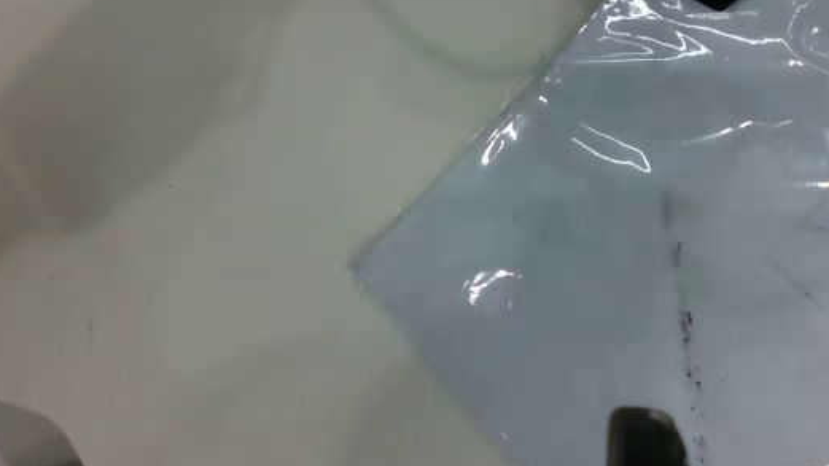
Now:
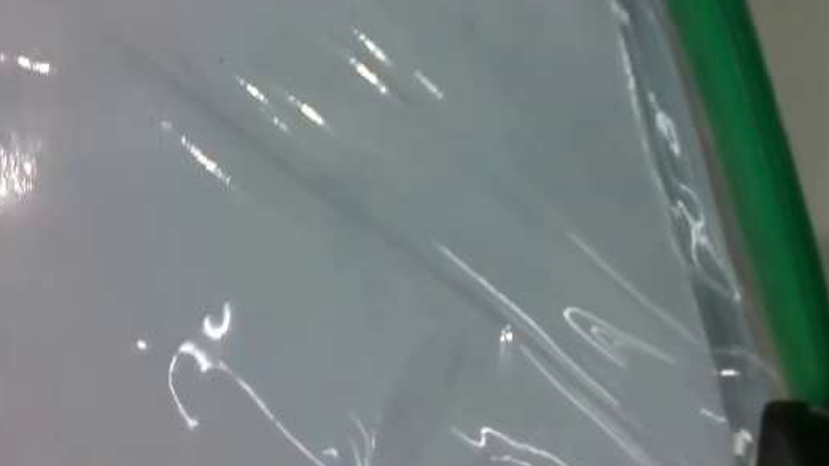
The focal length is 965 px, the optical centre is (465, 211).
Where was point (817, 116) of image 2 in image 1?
out of view
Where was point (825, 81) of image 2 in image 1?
out of view
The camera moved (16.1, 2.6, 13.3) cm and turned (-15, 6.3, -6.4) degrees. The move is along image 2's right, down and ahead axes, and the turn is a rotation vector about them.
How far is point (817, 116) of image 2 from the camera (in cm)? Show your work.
Match in image 1: out of view, so can't triangulate
Estimated depth ~ 17.8 cm
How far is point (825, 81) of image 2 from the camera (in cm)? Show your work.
Match in image 1: out of view, so can't triangulate
Estimated depth ~ 17.8 cm
